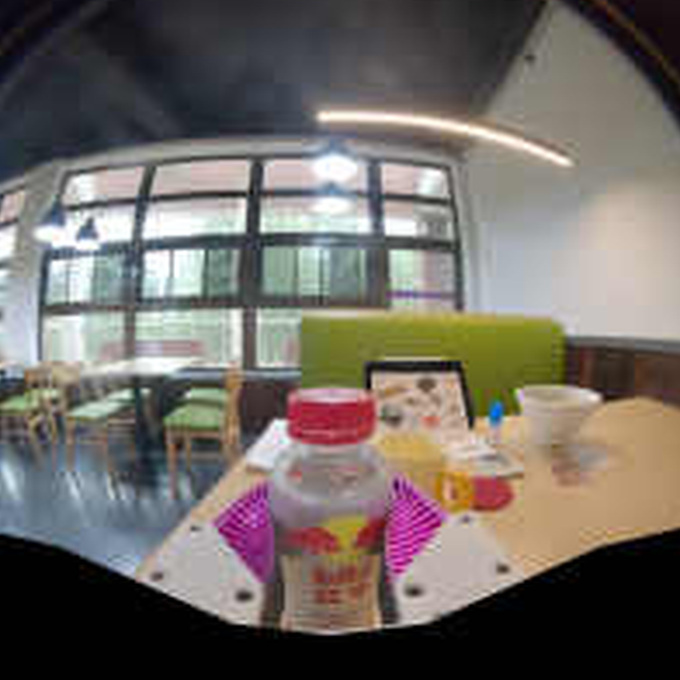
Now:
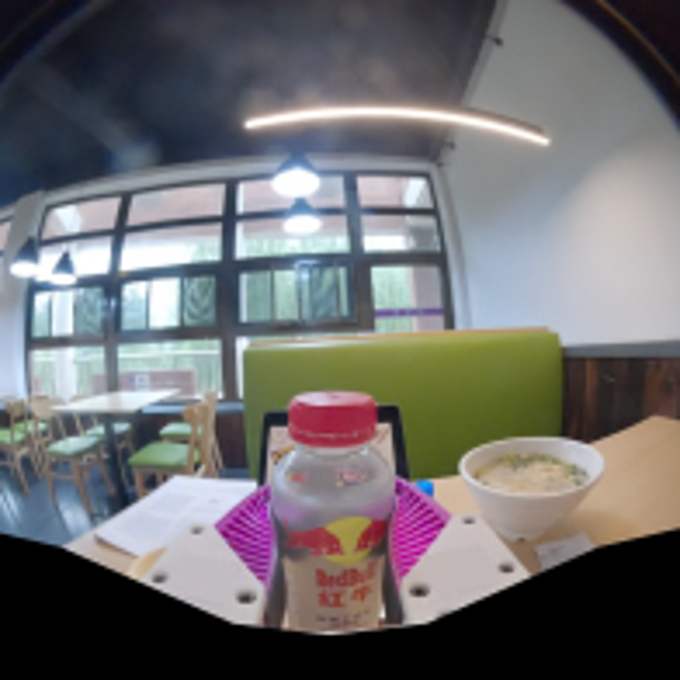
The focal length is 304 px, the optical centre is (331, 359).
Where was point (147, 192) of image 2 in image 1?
[172, 164]
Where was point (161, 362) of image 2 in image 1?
[181, 330]
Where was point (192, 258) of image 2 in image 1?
[216, 230]
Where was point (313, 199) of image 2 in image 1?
[343, 183]
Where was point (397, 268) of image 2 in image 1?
[413, 253]
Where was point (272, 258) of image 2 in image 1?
[296, 234]
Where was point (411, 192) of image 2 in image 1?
[426, 181]
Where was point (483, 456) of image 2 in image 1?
[528, 393]
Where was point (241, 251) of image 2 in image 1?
[265, 226]
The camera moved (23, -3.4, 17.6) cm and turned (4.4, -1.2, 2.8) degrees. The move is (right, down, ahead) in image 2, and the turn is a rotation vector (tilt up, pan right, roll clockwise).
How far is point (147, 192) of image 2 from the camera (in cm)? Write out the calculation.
Match in image 1: (172, 164)
Lens distortion: too large to triangulate
Depth ~ 263.6 cm
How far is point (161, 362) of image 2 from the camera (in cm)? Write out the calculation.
Match in image 1: (181, 330)
Lens distortion: too large to triangulate
Depth ~ 279.0 cm
